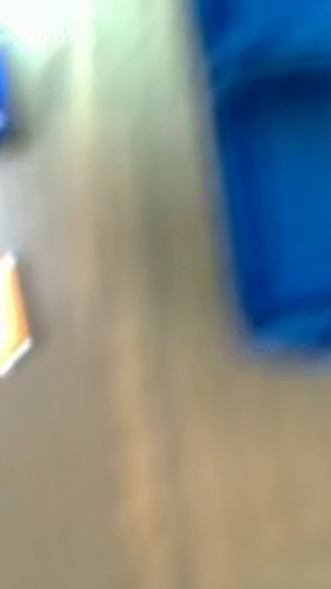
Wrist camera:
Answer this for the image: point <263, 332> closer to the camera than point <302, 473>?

Yes

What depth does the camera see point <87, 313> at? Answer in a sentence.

I'd estimate 304 mm.

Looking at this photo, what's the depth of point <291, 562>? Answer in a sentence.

I'd estimate 332 mm.

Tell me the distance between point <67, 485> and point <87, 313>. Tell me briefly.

Somewhere around 72 mm.

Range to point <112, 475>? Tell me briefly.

Estimated at 318 mm.

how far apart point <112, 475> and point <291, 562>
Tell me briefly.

~88 mm

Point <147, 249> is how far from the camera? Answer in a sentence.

It's about 301 mm away.

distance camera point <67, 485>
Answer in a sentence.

The camera is 317 mm from point <67, 485>.

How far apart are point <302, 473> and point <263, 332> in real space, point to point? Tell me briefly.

90 mm

